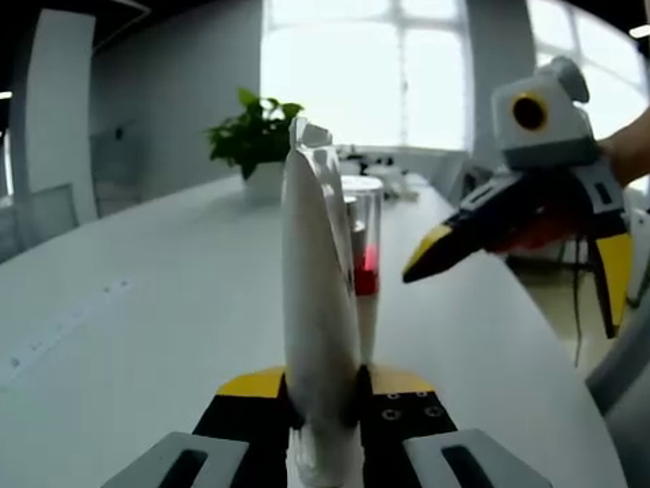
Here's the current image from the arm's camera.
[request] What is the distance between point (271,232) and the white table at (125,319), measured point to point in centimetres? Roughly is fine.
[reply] About 37 cm.
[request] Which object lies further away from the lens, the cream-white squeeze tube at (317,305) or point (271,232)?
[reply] Looks like point (271,232).
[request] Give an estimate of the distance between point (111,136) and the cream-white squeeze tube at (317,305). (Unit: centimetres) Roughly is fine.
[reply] Roughly 331 cm in a straight line.
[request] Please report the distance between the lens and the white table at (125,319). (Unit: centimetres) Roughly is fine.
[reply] About 29 cm from the camera.
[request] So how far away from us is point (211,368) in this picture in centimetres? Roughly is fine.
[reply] It's about 23 cm away.
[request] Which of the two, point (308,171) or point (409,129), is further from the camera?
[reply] It's point (409,129).
